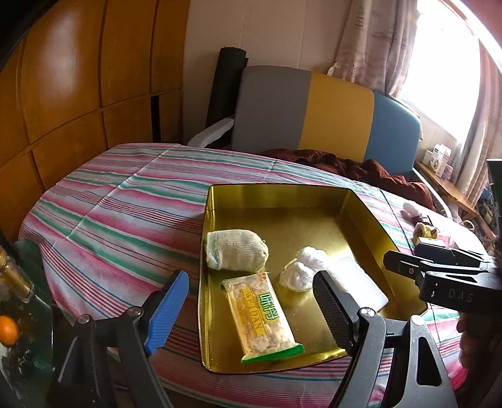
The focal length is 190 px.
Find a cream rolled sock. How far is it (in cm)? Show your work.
Position in the image: (235, 254)
Edges: (204, 248), (268, 252)
Size in the image = √((268 − 204)² + (252 − 248)²) = 64 px
True size ≈ 7.8 cm
Depth = focal length × true size / size in the image = 190 × 7.8 / 64 = 23.2 cm
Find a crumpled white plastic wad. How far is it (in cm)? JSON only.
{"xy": [301, 270], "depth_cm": 21.1}
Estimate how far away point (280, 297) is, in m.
0.22
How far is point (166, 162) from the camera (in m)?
0.48
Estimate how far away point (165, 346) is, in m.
0.16
